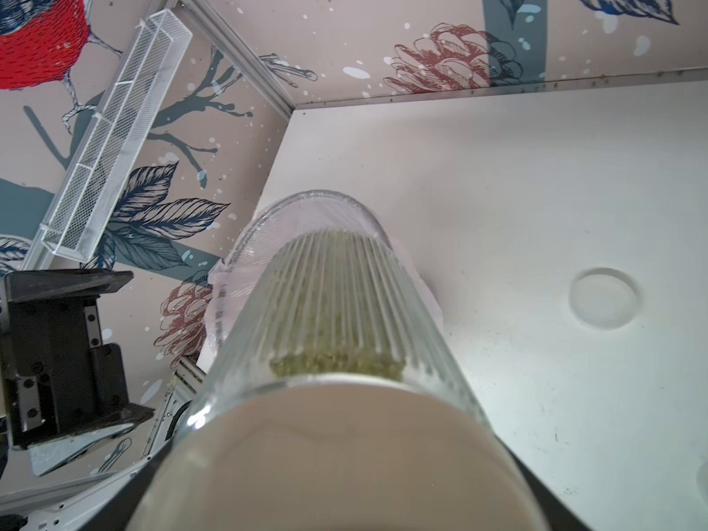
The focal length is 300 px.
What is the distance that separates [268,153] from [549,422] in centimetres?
85.6

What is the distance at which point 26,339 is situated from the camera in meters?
0.199

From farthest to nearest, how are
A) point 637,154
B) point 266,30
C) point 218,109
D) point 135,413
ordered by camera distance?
point 218,109, point 266,30, point 637,154, point 135,413

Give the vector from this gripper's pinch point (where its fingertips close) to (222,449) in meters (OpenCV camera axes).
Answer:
(-0.016, -0.020, -0.046)

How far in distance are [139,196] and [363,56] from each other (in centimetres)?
56.7

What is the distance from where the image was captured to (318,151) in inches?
29.09

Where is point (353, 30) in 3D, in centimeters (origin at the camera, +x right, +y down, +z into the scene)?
(-0.3, -43.3, 58.4)

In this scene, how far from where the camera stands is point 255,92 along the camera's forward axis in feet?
2.605

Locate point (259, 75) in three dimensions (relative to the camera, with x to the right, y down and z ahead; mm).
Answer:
(-254, -471, 770)

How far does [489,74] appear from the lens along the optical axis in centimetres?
57.2

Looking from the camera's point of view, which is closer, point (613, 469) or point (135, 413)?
point (135, 413)

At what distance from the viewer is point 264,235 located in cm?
37.5

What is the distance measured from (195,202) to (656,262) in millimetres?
857

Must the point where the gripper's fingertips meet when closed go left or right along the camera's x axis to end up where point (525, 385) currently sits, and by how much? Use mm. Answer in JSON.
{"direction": "right", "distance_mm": 237}

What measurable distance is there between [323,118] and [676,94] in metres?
0.628

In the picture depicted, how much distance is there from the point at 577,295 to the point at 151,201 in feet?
2.672

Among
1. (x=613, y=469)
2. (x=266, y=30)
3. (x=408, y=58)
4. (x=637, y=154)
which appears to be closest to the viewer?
(x=613, y=469)

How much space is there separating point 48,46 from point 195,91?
10.13 inches

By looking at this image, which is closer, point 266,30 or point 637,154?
point 637,154

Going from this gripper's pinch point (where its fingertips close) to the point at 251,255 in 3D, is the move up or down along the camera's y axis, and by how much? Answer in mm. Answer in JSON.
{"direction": "up", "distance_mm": 61}

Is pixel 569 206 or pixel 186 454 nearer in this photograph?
pixel 186 454

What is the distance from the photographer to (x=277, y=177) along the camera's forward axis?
79.1 centimetres

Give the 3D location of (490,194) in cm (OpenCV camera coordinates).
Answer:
(22.4, -11.2, 51.5)

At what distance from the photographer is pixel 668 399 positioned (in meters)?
0.363

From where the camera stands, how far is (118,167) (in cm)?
50.8

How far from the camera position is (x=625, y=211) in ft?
1.396

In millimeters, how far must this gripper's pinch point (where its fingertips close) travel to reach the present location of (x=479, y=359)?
416
